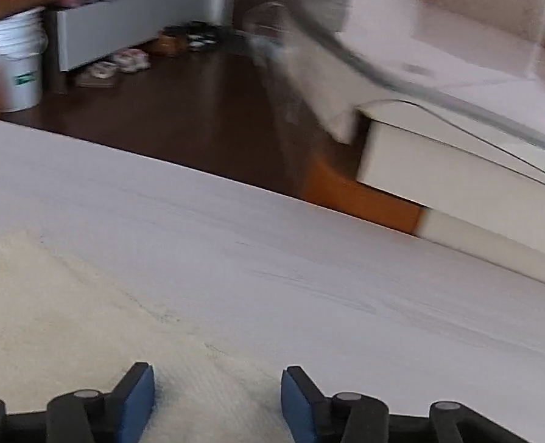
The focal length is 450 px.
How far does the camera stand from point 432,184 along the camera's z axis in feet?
0.82

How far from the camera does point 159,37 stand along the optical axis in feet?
8.55

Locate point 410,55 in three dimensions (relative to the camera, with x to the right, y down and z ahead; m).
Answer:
(0.104, -0.124, 0.311)

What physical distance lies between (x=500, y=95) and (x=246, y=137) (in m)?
1.63

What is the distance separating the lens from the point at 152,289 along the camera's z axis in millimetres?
214

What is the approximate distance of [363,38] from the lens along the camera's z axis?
32.0cm

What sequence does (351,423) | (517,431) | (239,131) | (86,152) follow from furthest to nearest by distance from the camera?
(239,131) > (86,152) > (517,431) > (351,423)

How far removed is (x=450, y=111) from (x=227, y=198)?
0.485 ft

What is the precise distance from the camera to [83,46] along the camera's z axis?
2035 millimetres

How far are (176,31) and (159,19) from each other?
0.17 m

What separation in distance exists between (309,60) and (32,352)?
25.9 cm

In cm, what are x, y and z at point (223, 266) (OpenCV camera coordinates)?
(-2.6, 2.3, 23.7)

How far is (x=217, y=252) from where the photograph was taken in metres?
0.24

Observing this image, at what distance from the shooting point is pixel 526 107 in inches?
10.87

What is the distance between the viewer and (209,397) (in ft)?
0.47

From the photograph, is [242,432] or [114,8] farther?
[114,8]

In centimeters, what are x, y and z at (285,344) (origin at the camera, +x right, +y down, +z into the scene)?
(0.7, 5.5, 20.0)

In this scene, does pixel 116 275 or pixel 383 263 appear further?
pixel 383 263

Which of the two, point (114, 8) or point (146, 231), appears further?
point (114, 8)

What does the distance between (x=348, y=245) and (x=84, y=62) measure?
224.3 centimetres

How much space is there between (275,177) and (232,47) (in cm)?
177.9

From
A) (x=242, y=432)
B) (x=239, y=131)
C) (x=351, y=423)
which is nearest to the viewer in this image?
(x=351, y=423)

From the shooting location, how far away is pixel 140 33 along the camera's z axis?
246.5cm
